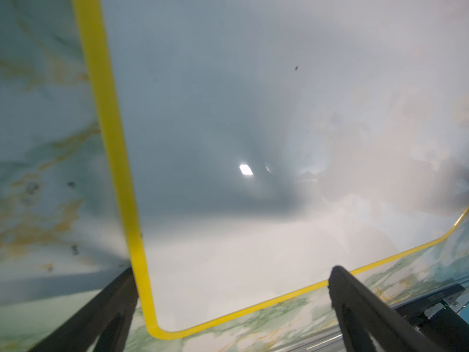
Lateral offset, tool tip to the whiteboard seen at 312,122?
Answer: right by 1.3 in
The whiteboard seen at 312,122: how far in front of the fingers, along the direction the hand points?
Answer: 0.7 in
Estimate the vertical offset, in the gripper's own frame, from the end-effector axis to the whiteboard seen at 312,122.
Answer: up by 2.6 in
